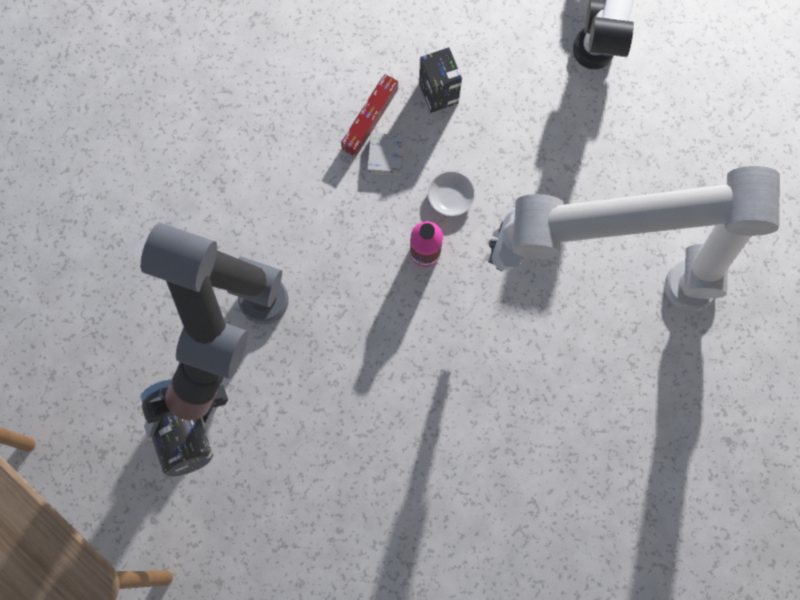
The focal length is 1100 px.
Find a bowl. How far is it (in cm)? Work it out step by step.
Location: (451, 193)
Edge pixels: (431, 183), (472, 203)
Apparent size = √((472 − 431)² + (203 − 183)²) = 46 px
True size ≈ 9.6 cm
Depth = focal length × true size / apparent size = 1100 × 9.6 / 46 = 229.6 cm
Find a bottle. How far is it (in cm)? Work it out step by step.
Location: (425, 244)
Edge pixels: (410, 244), (441, 244)
Apparent size = 441 − 410 = 31 px
True size ≈ 6.1 cm
Depth = focal length × true size / apparent size = 1100 × 6.1 / 31 = 216.5 cm
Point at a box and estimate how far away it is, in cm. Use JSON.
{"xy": [440, 79], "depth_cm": 221.8}
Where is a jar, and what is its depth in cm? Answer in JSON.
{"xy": [177, 437], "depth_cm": 181.5}
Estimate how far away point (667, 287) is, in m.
2.225
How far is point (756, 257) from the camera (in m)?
2.266
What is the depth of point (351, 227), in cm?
227.6
